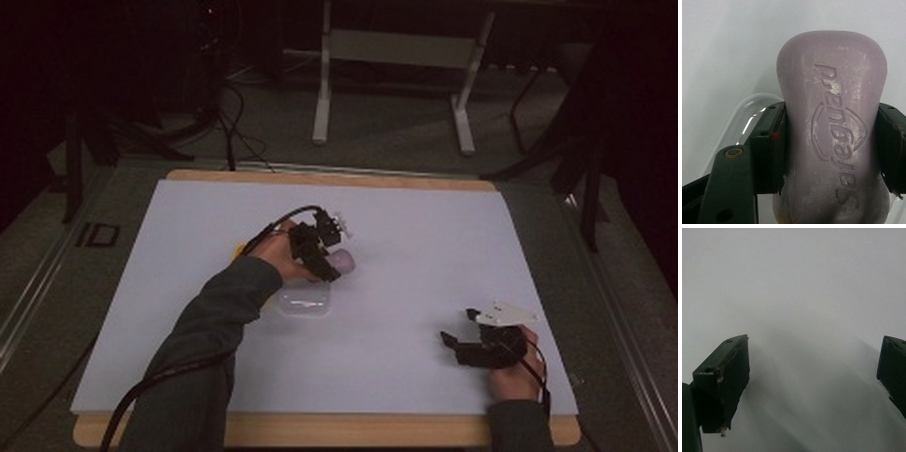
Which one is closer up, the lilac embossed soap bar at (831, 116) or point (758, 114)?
lilac embossed soap bar at (831, 116)
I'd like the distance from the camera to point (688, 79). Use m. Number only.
0.172
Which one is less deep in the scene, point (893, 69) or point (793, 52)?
point (793, 52)
